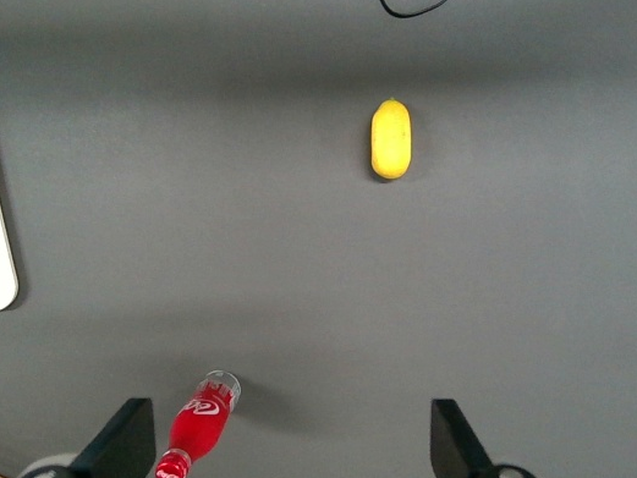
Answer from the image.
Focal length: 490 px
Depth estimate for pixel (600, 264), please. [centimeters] Around 57.2 centimeters
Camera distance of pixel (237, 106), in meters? Around 0.556 meters
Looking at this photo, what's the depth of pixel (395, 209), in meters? Around 0.567 meters
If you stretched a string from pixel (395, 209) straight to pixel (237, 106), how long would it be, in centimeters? Around 21.7 centimeters
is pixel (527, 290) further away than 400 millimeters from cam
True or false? True
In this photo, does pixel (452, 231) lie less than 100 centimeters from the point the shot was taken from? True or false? True
